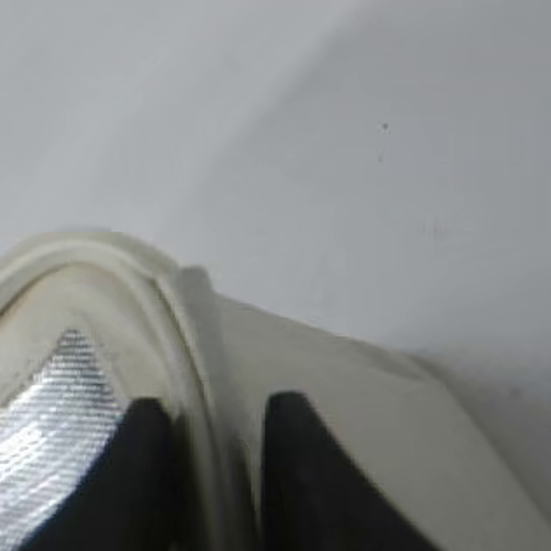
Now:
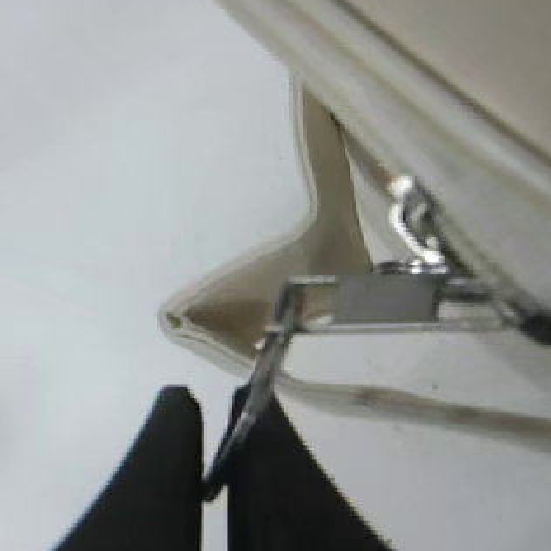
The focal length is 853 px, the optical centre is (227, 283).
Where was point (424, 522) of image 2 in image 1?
out of view
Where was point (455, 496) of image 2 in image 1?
out of view
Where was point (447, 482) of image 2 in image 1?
out of view
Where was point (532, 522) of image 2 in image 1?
out of view
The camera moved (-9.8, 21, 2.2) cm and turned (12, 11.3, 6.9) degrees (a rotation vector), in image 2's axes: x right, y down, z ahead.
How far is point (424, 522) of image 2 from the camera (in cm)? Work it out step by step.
In image 1: out of view, so can't triangulate
Depth by eye ≈ 20.4 cm
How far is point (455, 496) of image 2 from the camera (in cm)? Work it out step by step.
In image 1: out of view, so can't triangulate
Depth by eye ≈ 20.2 cm
